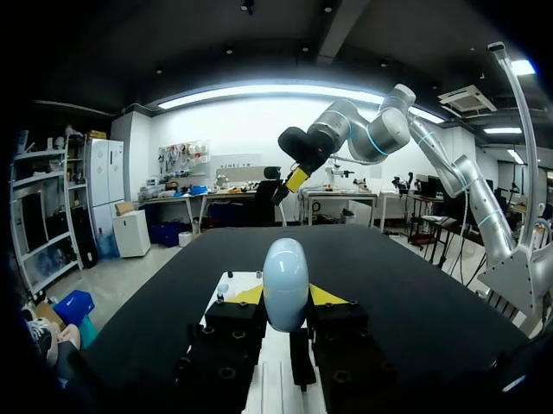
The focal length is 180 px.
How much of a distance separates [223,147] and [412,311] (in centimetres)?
330.7

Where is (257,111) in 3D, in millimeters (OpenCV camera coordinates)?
(-571, -1880, 2822)

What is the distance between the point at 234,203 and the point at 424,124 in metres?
2.301

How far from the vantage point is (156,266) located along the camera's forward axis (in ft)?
5.771

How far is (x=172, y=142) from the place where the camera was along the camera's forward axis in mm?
2791

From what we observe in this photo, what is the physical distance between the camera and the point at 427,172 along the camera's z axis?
305.9 cm

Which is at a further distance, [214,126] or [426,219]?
[214,126]

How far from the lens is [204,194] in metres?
2.504

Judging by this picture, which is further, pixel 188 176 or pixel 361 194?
pixel 188 176

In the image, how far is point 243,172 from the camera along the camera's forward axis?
116.28 inches

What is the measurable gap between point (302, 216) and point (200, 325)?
266.1 cm

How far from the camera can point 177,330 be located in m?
0.194

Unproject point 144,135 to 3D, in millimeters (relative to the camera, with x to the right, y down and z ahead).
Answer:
(-2938, -1660, 2559)

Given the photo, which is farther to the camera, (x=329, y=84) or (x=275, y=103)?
(x=275, y=103)

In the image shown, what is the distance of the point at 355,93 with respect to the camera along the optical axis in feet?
7.909

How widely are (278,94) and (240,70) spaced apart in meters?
0.857

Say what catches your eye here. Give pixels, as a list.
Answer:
- case (284, 271)

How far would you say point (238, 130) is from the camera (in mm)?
2864
